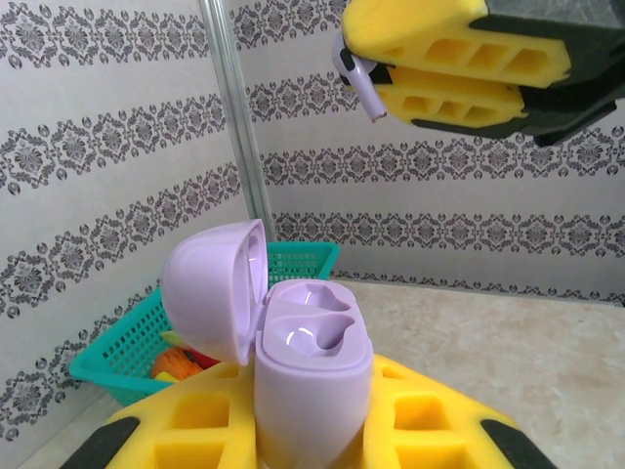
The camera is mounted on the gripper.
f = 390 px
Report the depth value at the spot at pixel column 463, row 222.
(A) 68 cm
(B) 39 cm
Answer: A
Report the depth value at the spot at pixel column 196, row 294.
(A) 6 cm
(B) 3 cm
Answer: A
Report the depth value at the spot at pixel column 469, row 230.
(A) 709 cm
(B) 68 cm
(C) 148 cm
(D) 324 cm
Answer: B
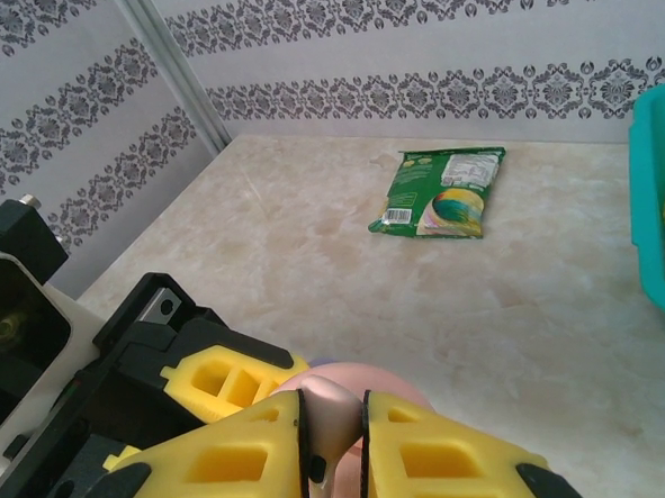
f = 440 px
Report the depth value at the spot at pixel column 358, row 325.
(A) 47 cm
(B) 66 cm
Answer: A
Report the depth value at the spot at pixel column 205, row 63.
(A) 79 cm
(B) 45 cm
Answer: A
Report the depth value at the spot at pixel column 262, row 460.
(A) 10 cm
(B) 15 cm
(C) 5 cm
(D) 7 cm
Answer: D
